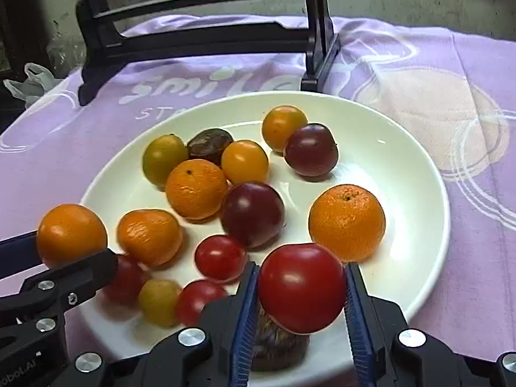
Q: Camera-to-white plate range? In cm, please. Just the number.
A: 25.5
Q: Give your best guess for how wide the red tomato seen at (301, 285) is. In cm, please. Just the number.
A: 2.8
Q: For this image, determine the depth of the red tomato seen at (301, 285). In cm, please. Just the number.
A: 10.3
